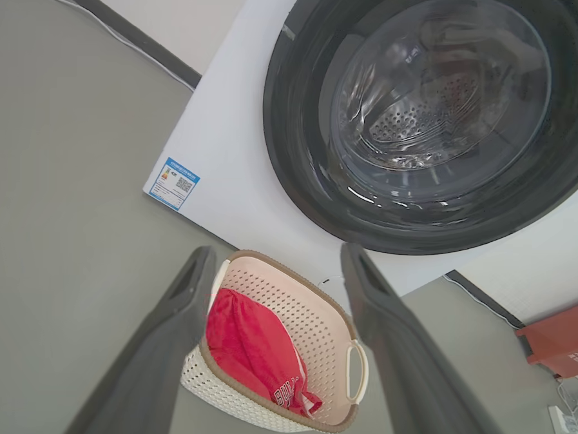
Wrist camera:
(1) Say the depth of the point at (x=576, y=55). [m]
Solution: Roughly 0.390 metres
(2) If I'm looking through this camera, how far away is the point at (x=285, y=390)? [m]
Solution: Roughly 0.516 metres
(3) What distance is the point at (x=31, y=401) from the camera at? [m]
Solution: Roughly 0.376 metres
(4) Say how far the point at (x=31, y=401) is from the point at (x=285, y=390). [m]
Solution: Roughly 0.359 metres
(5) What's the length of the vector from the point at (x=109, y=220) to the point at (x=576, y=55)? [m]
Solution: Roughly 0.770 metres
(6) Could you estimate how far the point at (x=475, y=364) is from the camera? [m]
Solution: Roughly 1.191 metres
